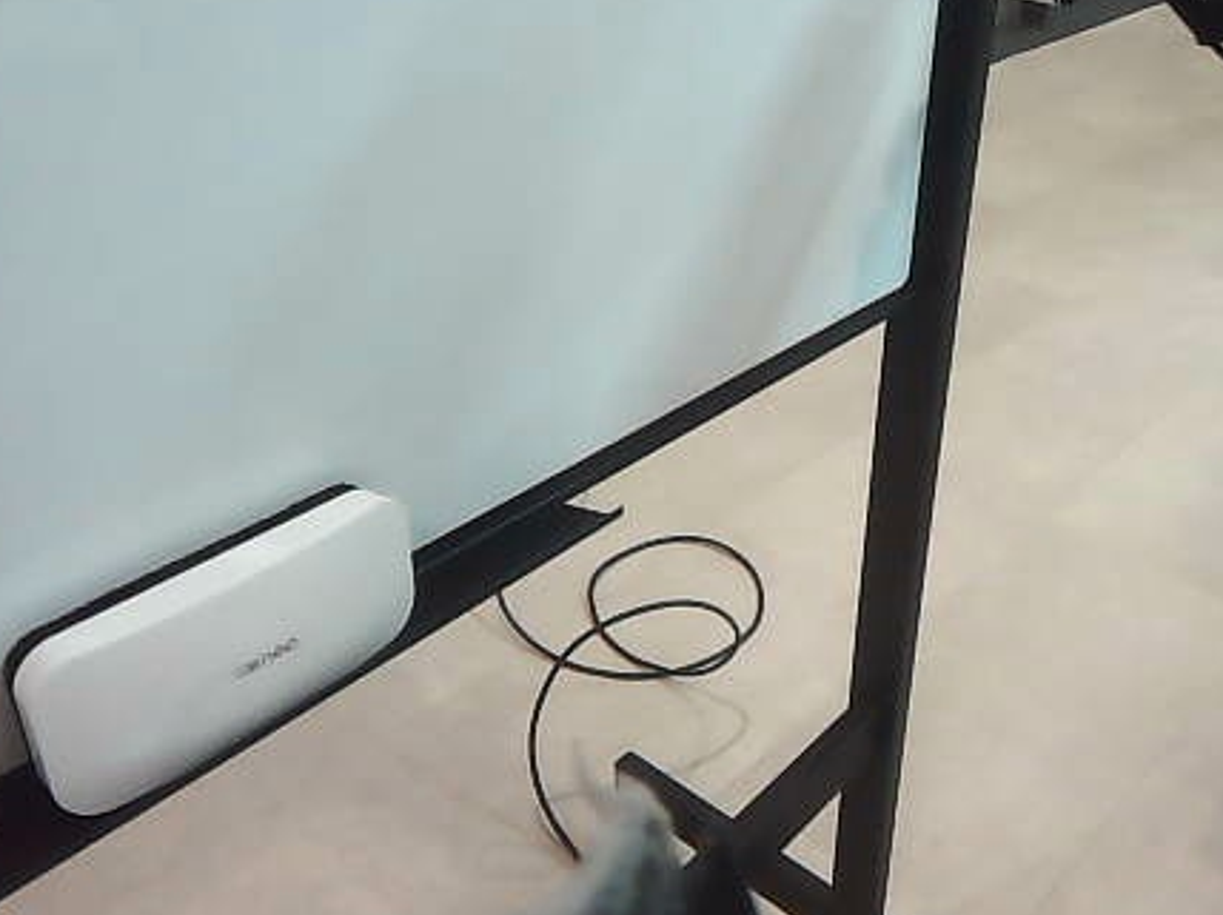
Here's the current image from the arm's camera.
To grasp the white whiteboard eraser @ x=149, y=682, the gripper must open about 59 mm.
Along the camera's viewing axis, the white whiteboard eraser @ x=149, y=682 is 393 mm out.
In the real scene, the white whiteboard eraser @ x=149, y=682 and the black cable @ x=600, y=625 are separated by 1110 mm, point to point.
